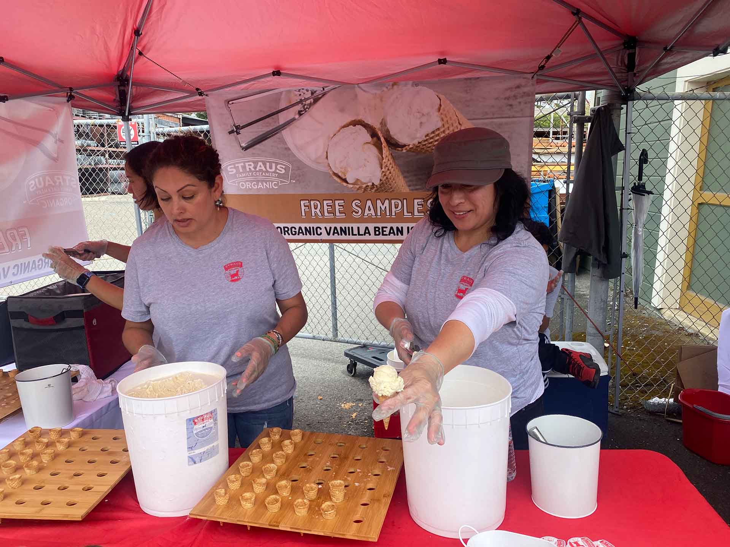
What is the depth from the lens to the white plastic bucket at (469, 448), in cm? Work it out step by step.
Edge pixels: (457, 366), (448, 538)
Physical size parallel to the image plane ≈ 36.6 cm
Size in pixels = sqrt((457 - 448)^2 + (538 - 366)^2) = 172 px
Focal length ≈ 530 px
Distance = focal length * physical size / size in pixels = 530 * 36.6 / 172 = 112.8 cm
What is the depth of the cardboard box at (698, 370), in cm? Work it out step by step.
Edge pixels: (716, 346), (674, 401)
Physical size parallel to the image plane ≈ 46.3 cm
Size in pixels = sqrt((716 - 674)^2 + (401 - 346)^2) = 69 px
Distance = focal length * physical size / size in pixels = 530 * 46.3 / 69 = 355.6 cm
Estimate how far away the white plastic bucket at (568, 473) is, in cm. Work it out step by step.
Edge pixels: (564, 414), (564, 518)
Physical size parallel to the image plane ≈ 23.7 cm
Size in pixels = 518 - 414 = 104 px
Distance = focal length * physical size / size in pixels = 530 * 23.7 / 104 = 120.8 cm
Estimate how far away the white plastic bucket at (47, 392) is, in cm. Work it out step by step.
Edge pixels: (44, 365), (44, 428)
Physical size parallel to the image plane ≈ 22.1 cm
Size in pixels = 428 - 365 = 63 px
Distance = focal length * physical size / size in pixels = 530 * 22.1 / 63 = 185.9 cm
